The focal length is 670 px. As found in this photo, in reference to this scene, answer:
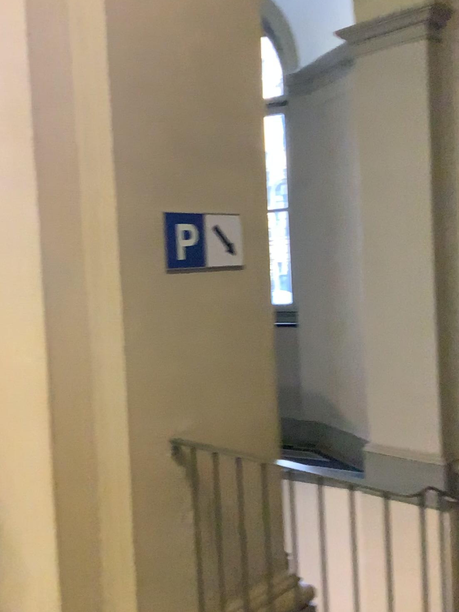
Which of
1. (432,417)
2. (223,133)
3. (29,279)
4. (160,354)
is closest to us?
(29,279)

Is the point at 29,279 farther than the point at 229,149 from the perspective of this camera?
No

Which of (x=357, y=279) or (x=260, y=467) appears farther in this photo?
(x=357, y=279)

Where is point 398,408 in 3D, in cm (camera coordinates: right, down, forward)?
(116, 70, 460)

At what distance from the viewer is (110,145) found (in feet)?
7.36

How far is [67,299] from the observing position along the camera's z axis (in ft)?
7.69

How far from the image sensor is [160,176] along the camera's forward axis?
2416mm

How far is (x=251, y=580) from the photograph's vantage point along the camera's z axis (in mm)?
2805

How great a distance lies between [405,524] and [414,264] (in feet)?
5.79

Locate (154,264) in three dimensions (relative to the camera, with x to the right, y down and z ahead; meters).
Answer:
(-0.27, -0.15, 2.40)

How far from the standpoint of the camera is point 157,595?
7.97 feet

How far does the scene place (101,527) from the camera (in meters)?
2.37

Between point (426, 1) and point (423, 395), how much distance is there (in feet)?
8.46

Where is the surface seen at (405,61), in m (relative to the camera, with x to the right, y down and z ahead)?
(1.15, -1.61, 4.35)

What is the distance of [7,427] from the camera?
2.39 meters

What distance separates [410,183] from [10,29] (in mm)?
2947

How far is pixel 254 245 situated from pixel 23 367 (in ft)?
3.51

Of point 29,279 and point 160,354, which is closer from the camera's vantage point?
point 29,279

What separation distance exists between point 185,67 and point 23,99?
2.12 feet

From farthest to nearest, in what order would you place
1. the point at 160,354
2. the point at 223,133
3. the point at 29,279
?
the point at 223,133, the point at 160,354, the point at 29,279

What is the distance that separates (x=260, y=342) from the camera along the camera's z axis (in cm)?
283

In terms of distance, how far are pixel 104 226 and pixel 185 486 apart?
39.8 inches

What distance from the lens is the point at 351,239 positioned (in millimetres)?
4826
